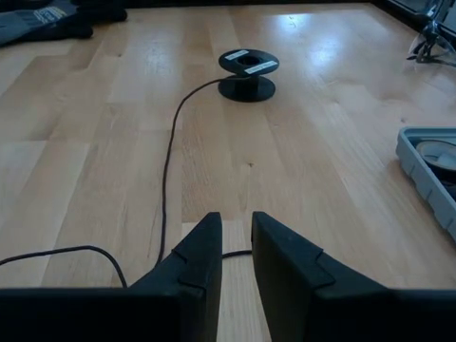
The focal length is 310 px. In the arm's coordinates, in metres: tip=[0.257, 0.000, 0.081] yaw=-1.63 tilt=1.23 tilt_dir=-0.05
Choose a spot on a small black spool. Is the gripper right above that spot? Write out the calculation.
Small black spool: at (247, 62)
Going straight down, the gripper lands at: (227, 332)
Offset right in the image ~ 0.033 m
Offset up in the image ~ 0.279 m
Image right, in the arm's axes = (cos(yaw), sin(yaw)) = (cos(-1.63), sin(-1.63)) = (-0.059, -0.998)
Image up, in the arm's axes = (-sin(yaw), cos(yaw)) = (0.998, -0.059)
Move = offset right * image right + offset up * image up = 0.033 * (-0.059, -0.998) + 0.279 * (0.998, -0.059) = (0.276, -0.049) m
Target = tip + move = (0.257, 0.000) + (0.276, -0.049) = (0.533, -0.049) m
Distance to move = sqrt(0.276**2 + (-0.049)**2) = 0.280 m
Lined up (within 0.02 m)? 0.280 >= 0.02, so no
